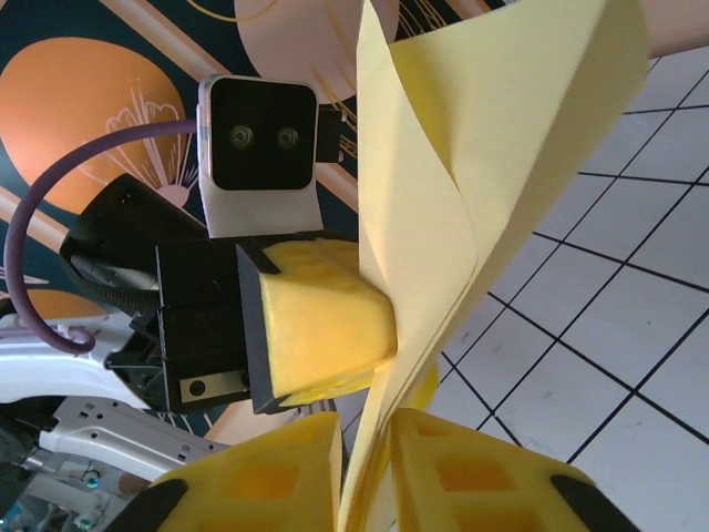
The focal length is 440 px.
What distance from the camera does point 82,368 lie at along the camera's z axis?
1.010 ft

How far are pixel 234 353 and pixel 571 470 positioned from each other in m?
0.129

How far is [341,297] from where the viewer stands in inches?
4.25

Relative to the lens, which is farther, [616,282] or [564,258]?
[564,258]

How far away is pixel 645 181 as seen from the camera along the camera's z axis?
47.6cm

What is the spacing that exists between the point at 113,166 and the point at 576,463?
0.669 meters

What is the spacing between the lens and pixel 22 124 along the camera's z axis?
610 millimetres

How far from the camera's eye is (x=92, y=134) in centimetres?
63.2

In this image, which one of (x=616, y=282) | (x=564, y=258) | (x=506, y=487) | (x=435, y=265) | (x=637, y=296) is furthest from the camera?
(x=564, y=258)

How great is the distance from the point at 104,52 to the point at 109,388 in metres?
0.527

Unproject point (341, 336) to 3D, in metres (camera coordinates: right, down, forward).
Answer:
(-0.003, 0.016, 0.108)

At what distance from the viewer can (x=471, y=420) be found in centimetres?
46.7

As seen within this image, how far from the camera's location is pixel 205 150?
162mm

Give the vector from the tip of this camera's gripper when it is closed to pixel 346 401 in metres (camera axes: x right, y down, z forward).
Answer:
(-0.015, 0.178, 0.617)

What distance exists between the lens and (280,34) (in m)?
0.656

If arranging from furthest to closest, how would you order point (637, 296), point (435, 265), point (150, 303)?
point (637, 296) → point (150, 303) → point (435, 265)

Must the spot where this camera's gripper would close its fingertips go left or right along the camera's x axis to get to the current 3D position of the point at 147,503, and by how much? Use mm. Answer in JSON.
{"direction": "left", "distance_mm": 30}

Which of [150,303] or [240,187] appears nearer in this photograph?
[240,187]

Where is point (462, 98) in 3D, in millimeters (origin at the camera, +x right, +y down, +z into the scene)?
(20, -32, 80)

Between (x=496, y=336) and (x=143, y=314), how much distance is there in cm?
40.1

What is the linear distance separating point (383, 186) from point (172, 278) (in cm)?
9.4

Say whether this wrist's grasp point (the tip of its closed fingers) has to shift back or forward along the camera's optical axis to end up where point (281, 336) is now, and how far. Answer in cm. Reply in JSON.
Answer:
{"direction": "forward", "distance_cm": 1.8}

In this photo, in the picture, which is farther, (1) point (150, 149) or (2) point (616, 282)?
(1) point (150, 149)

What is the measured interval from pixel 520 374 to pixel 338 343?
397mm

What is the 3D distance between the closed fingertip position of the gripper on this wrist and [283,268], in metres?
0.051

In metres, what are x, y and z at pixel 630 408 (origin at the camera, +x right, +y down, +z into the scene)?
(0.218, 0.108, 0.341)

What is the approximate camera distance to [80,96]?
617 mm
